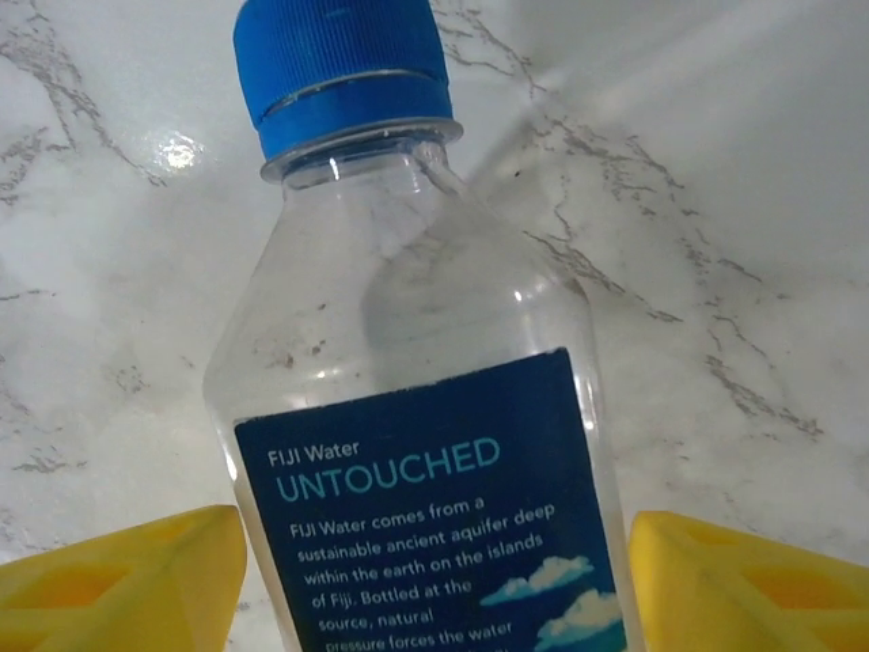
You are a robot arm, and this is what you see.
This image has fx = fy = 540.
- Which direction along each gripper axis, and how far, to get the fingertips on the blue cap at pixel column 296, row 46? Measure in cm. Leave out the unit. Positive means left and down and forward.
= [1.8, -7.6, 0.4]
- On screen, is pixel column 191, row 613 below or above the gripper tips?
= below
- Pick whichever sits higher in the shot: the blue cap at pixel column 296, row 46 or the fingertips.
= the blue cap at pixel column 296, row 46
